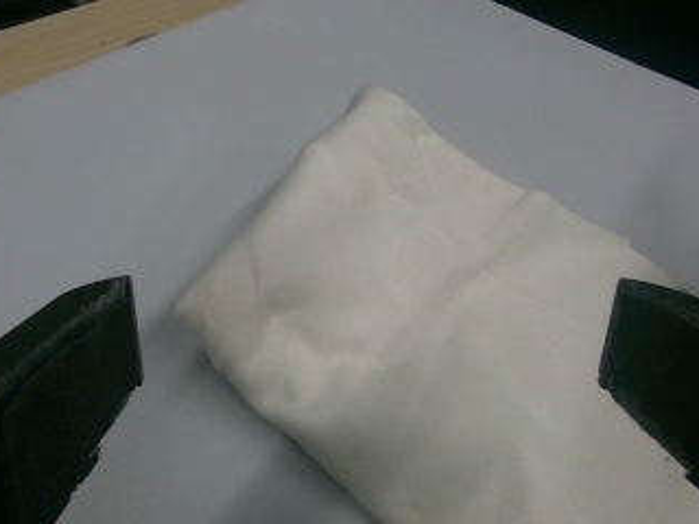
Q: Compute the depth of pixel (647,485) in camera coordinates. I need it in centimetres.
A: About 15.1 cm
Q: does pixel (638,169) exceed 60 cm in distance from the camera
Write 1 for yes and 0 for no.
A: 0
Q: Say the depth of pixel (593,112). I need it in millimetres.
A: About 326 mm
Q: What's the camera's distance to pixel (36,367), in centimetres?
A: About 6.0 cm
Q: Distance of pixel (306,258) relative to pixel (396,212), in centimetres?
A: About 4.5 cm
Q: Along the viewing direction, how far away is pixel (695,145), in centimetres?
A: About 32.3 cm
